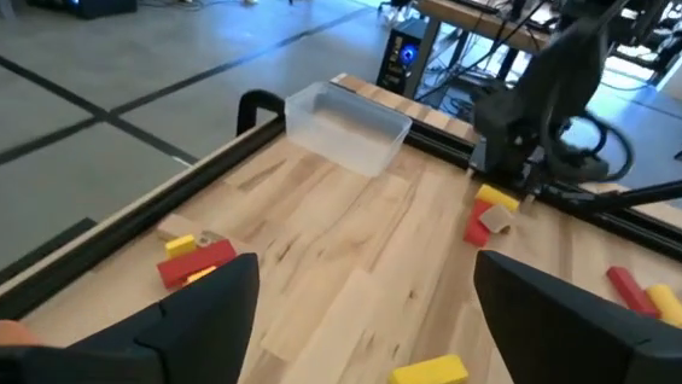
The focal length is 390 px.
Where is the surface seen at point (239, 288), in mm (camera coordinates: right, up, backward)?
(-23, -22, -87)

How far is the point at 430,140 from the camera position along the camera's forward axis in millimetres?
726

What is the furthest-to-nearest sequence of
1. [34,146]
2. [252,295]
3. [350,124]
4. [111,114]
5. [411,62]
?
[411,62]
[111,114]
[34,146]
[350,124]
[252,295]

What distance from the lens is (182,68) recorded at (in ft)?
8.74

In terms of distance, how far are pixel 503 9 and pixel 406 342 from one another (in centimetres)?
184.8

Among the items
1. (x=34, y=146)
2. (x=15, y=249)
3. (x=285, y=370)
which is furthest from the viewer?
(x=34, y=146)

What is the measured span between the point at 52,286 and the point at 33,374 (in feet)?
1.36

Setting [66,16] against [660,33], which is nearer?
[660,33]

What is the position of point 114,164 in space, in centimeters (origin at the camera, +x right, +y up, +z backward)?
(-105.2, 12.5, -177.6)

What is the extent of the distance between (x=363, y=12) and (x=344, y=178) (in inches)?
179.92

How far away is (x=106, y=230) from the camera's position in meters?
0.42

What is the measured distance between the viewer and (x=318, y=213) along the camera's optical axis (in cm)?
53.4

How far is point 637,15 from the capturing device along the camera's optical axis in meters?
0.36

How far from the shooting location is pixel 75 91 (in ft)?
7.15

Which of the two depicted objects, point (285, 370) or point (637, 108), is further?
point (637, 108)

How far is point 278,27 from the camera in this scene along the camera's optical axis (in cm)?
369.2

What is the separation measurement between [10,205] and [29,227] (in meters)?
0.16

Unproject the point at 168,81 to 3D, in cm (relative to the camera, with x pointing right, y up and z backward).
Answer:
(-111.1, 70.8, -249.2)

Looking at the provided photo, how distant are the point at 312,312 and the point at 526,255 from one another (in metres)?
0.33

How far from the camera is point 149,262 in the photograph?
0.41m

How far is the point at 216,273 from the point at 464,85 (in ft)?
9.88

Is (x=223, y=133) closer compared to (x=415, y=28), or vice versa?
(x=223, y=133)

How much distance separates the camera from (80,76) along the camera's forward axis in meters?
2.31
